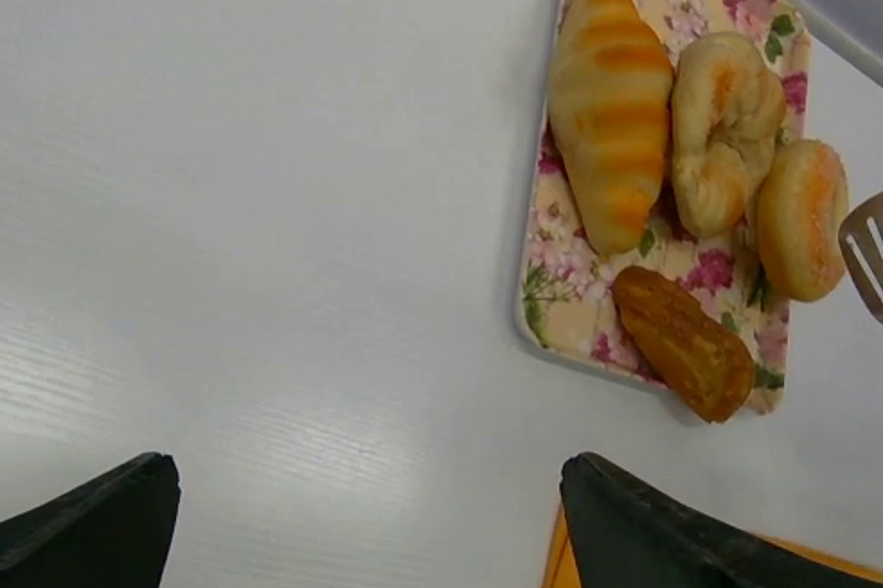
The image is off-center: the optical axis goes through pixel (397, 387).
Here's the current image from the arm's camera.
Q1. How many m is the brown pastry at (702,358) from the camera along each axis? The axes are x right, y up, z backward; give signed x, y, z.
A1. 0.170, 0.016, -0.390

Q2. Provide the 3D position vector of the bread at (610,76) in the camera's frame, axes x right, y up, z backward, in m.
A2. 0.109, 0.159, -0.357

